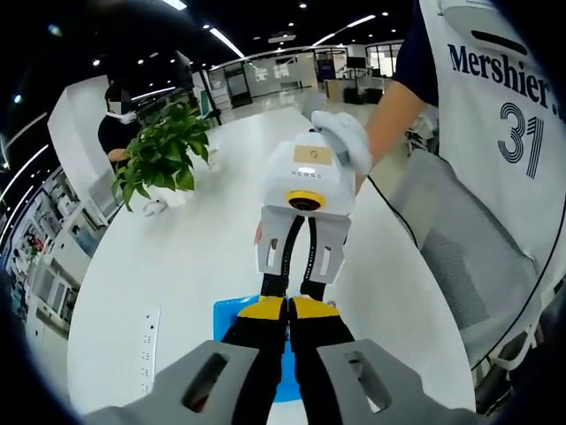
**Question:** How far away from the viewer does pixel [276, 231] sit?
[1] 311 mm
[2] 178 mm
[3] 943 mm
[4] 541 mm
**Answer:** 2

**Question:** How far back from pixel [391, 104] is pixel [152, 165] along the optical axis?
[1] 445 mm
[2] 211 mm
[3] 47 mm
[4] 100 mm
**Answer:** 2

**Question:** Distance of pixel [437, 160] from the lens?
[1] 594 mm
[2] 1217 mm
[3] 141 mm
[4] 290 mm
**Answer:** 4

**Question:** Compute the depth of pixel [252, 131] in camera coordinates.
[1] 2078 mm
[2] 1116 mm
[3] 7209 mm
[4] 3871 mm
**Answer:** 2

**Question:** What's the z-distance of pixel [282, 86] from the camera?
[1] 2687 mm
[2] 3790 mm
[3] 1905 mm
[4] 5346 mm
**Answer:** 4

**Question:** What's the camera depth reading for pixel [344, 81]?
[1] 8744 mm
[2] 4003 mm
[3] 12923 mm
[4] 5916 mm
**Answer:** 2

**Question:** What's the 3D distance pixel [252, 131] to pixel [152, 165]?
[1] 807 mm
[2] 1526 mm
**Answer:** 1

